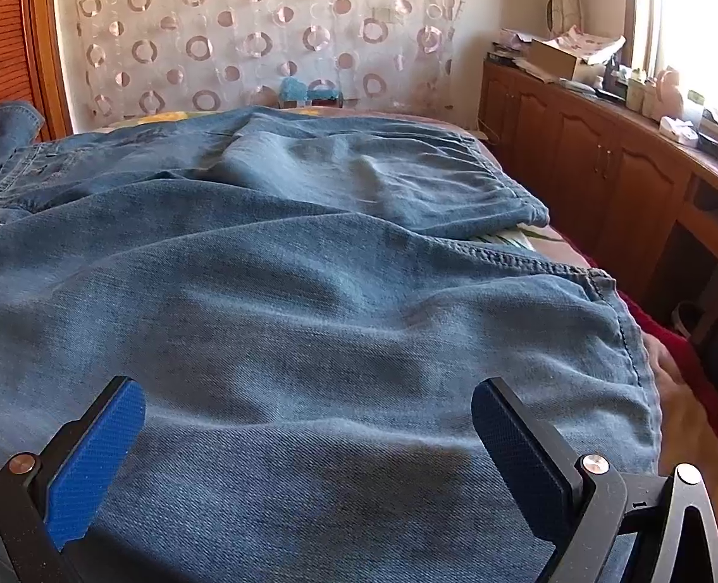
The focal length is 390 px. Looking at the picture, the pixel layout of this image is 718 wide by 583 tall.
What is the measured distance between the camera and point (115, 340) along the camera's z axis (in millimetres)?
143

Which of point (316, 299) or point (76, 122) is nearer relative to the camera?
point (316, 299)

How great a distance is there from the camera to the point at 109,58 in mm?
1508

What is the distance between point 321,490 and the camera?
0.347 feet

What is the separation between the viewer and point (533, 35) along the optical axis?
168.0 centimetres

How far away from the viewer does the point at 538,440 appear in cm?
8.1

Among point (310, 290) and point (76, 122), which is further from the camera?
point (76, 122)

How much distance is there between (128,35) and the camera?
145.4 cm

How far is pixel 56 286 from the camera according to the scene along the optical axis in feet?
0.509

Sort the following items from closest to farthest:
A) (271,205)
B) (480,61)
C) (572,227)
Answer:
(271,205), (572,227), (480,61)

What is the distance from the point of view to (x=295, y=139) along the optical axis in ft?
1.046

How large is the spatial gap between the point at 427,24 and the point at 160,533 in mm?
2120

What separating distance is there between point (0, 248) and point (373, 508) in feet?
0.833

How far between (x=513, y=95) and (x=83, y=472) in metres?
1.965

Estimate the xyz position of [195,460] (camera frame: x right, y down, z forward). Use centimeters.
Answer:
(-4.9, 5.4, 10.7)

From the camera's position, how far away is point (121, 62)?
5.049ft

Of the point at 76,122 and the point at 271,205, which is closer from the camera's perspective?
the point at 271,205

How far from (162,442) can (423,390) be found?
9.2 centimetres

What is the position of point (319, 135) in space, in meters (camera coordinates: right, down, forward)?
(-0.034, -0.144, 0.341)

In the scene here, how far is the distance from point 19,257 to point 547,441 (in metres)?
0.271

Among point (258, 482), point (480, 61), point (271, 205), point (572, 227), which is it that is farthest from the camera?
point (480, 61)

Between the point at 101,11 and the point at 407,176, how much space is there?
2189 millimetres

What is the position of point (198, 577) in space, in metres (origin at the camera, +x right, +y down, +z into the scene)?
(-0.040, 0.079, 0.080)
